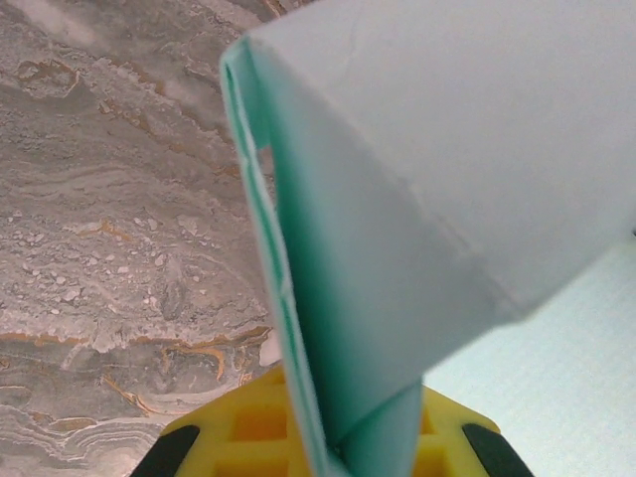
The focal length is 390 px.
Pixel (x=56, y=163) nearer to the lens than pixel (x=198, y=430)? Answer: No
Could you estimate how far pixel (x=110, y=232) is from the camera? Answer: Estimated at 6.8 inches.
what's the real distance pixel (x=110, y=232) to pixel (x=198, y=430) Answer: Around 5.4 inches.
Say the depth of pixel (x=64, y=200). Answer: Looks like 6.6 inches.
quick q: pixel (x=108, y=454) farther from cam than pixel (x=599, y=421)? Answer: No
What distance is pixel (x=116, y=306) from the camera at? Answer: 6.8 inches.
